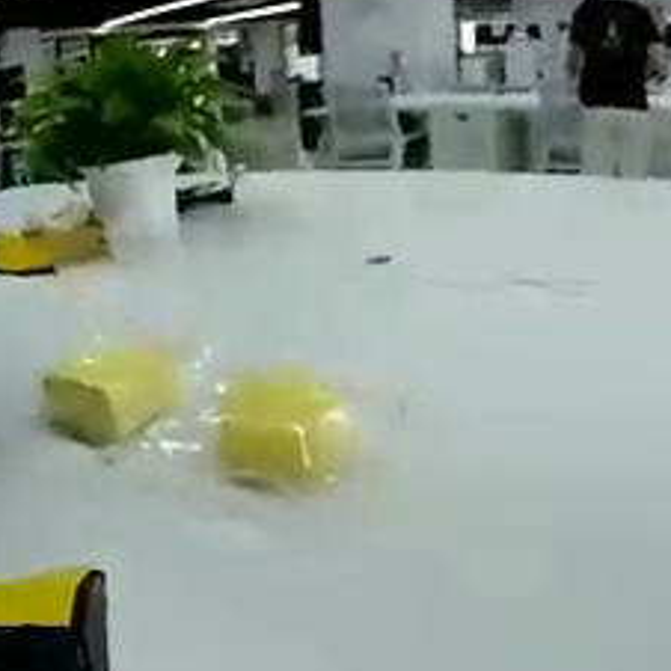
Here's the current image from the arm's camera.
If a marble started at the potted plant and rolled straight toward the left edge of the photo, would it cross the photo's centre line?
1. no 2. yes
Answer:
1
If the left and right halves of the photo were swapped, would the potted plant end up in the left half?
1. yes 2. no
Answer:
2
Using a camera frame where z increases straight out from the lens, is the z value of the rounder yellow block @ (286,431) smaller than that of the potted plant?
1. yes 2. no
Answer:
1
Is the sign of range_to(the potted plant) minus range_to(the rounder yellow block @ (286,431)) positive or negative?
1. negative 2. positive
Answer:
2
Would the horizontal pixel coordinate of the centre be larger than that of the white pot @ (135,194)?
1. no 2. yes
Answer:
2
